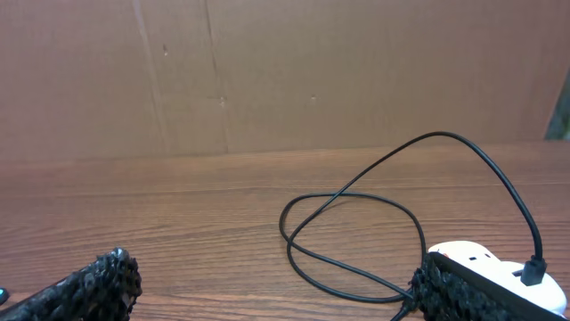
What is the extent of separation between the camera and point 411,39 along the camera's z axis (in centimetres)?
53.2

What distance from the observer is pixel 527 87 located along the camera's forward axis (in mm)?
551

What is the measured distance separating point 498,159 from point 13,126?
3.393 ft

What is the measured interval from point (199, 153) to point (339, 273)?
0.446 meters

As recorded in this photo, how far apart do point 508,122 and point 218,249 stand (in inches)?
24.01

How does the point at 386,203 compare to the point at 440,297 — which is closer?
the point at 440,297

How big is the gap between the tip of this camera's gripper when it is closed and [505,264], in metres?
0.255

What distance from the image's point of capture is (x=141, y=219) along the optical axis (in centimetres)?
44.4

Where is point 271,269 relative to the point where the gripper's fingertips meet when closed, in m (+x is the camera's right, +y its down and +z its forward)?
(-0.013, 0.093, 0.238)

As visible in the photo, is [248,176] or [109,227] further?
[248,176]

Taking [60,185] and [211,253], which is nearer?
[211,253]

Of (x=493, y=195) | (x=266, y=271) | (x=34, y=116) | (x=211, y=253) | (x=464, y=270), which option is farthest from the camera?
(x=34, y=116)

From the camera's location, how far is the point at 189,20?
0.550 meters

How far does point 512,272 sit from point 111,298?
286 mm

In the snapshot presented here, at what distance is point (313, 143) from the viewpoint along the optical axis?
24.79 inches

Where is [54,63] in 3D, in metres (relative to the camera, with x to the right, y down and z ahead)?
(-0.479, -0.200, 0.602)

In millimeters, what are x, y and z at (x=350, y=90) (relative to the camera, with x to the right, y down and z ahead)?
(136, -137, 579)

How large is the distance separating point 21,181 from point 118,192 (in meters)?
0.261

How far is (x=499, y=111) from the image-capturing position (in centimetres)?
57.3

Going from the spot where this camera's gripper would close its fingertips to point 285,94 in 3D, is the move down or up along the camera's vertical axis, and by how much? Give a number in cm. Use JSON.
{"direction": "up", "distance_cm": 16.8}

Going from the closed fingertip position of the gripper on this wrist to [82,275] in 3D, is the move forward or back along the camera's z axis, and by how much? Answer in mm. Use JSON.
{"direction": "back", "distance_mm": 23}

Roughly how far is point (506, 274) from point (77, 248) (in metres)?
0.493

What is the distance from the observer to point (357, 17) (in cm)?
52.4

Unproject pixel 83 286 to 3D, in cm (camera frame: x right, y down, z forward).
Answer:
(-4.8, 3.1, 6.9)

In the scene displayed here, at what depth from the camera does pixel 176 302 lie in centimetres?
30.2

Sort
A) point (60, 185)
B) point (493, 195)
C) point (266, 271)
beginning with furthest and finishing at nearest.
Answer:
point (60, 185)
point (493, 195)
point (266, 271)

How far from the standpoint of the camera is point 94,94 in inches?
24.51
